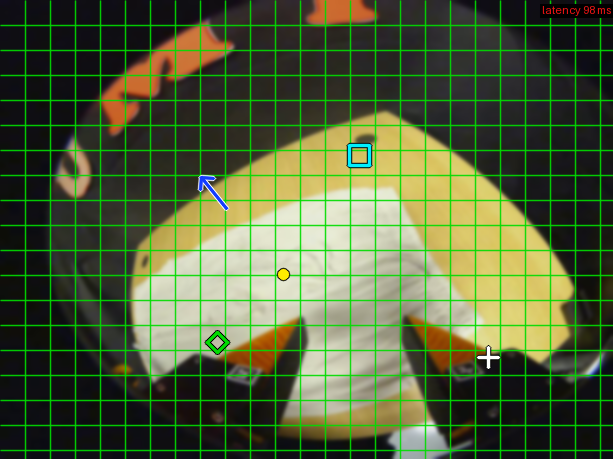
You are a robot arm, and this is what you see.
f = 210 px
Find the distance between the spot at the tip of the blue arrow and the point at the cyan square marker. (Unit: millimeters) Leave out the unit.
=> 432
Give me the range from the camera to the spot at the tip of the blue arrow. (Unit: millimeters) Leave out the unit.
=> 516
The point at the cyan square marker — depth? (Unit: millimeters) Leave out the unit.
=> 402
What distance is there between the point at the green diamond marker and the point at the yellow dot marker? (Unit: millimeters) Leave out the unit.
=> 178
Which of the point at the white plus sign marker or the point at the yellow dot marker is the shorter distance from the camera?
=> point at the white plus sign marker
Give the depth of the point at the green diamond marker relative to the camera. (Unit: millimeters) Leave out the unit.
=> 265
